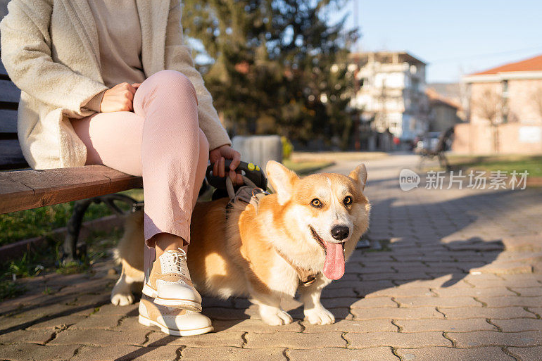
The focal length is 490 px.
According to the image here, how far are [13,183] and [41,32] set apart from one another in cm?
110

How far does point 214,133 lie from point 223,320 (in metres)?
1.03

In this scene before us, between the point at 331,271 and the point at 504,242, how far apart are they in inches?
96.4

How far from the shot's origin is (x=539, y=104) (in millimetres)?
31159

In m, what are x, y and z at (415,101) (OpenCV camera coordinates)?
(20.10, -10.96, 67.49)

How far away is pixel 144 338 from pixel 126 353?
0.18 m

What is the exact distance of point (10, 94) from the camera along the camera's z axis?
2.90 metres

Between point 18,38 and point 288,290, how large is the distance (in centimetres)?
179

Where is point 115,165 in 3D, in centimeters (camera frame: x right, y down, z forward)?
(-75, -7, 236)

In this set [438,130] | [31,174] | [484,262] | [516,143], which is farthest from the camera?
[438,130]

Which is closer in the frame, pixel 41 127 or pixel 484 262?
pixel 41 127

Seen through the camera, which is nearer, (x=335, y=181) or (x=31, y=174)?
(x=31, y=174)

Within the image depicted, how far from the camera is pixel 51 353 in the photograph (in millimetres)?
2114

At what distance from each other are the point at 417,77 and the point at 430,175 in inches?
2353

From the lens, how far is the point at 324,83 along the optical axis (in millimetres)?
22885

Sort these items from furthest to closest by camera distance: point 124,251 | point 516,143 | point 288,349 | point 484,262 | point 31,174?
point 516,143
point 484,262
point 124,251
point 288,349
point 31,174

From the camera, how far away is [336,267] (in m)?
2.27

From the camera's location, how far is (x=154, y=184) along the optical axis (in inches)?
78.9

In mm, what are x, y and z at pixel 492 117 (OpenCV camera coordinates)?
(15251, -4365, 33437)

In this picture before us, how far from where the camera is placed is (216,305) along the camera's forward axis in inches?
114

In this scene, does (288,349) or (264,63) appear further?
(264,63)

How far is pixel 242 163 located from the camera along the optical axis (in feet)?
9.37

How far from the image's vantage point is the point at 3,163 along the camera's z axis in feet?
8.36
